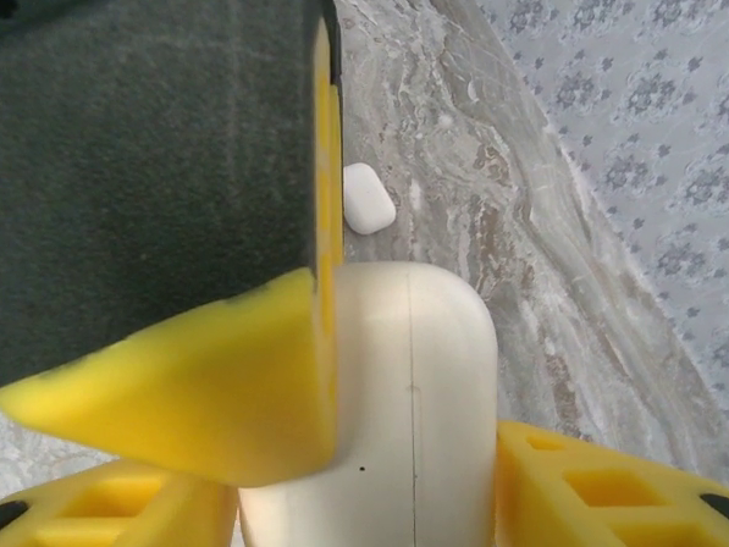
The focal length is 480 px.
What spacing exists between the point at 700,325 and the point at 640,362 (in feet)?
0.365

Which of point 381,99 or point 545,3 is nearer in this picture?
point 381,99

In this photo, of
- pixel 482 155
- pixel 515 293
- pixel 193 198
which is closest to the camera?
pixel 193 198

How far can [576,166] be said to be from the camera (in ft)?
1.895

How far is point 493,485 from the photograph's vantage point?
0.081 metres

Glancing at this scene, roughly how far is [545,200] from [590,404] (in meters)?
0.216

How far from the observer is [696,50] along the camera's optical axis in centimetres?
47.0

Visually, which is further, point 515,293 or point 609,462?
point 515,293

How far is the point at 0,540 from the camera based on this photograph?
0.056m

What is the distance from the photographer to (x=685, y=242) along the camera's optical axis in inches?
20.81

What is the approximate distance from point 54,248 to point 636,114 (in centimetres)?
61.2

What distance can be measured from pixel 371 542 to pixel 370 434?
18 mm

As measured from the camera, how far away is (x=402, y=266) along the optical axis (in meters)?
0.082

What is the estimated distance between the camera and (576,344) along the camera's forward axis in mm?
462

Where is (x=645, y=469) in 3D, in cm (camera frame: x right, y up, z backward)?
(4.2, -2.9, -7.1)

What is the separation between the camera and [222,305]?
0.046m

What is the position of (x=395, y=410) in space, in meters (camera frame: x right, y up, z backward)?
(0.005, -0.022, -0.076)

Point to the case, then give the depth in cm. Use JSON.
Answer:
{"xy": [415, 388], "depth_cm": 7.6}
